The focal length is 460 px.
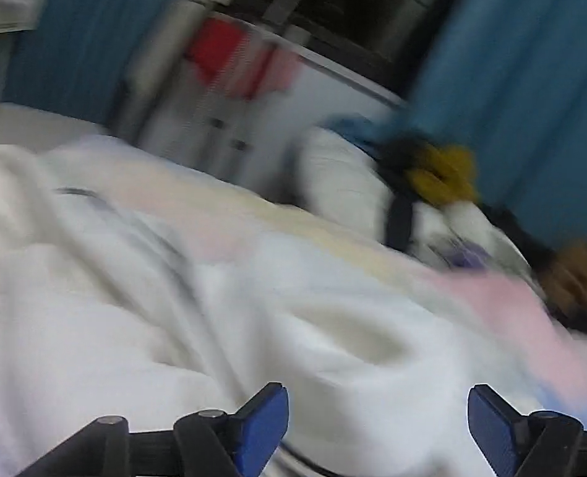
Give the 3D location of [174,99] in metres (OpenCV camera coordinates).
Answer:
(-0.474, -0.539, 1.703)

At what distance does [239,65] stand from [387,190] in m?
0.64

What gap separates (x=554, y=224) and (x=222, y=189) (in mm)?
1783

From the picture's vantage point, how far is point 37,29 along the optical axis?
1.53 metres

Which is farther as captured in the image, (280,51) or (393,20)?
(393,20)

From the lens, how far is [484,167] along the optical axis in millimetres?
1838

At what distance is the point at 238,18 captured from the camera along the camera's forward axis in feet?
4.93

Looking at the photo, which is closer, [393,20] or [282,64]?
[282,64]

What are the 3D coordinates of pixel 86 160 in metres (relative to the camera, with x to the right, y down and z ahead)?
(-0.304, -0.117, 0.621)

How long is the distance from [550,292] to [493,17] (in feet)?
4.00

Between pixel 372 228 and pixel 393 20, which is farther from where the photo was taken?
pixel 393 20

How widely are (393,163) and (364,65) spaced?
1.802 ft

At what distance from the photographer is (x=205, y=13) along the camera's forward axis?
118.9 cm

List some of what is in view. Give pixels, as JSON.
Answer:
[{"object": "white knitted garment", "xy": [83, 285]}]

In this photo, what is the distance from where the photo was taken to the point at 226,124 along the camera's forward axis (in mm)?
1698

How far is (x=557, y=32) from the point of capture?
5.133ft

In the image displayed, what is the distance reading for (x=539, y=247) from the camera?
6.275 ft

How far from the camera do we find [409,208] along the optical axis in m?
1.42
